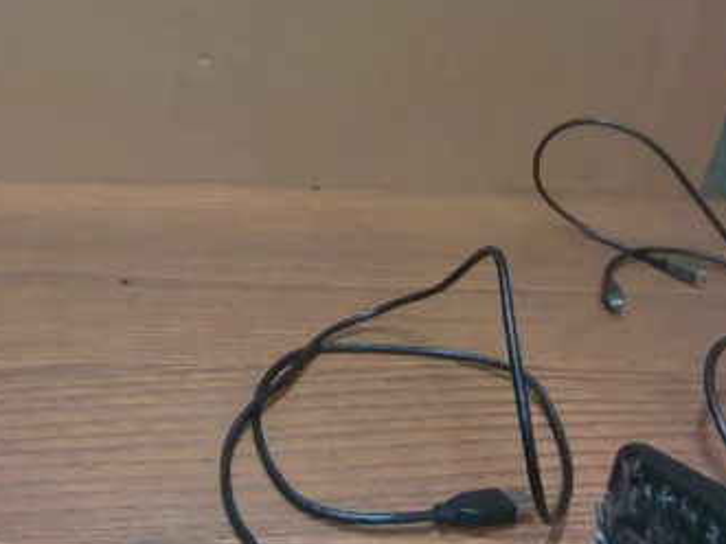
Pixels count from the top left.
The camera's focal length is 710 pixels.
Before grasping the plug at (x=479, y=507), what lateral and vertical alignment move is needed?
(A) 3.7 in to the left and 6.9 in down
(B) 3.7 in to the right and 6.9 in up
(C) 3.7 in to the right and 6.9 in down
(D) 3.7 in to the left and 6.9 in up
C

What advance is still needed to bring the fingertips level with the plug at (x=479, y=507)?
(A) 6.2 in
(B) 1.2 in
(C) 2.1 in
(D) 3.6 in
A

